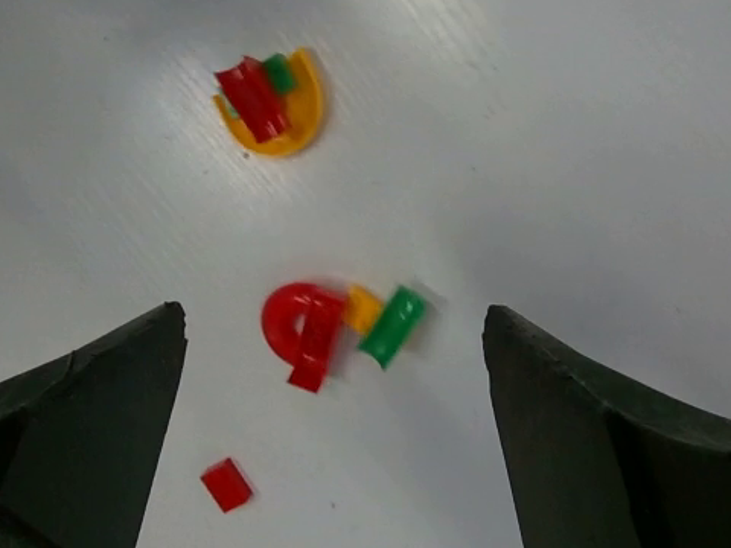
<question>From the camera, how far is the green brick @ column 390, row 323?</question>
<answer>265 millimetres</answer>
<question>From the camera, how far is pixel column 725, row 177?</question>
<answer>248 millimetres</answer>
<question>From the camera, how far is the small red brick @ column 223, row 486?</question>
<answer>317 millimetres</answer>
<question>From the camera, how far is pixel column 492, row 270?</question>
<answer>273 millimetres</answer>
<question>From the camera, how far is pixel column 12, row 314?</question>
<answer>323 millimetres</answer>
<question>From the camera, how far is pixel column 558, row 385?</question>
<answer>95 millimetres</answer>
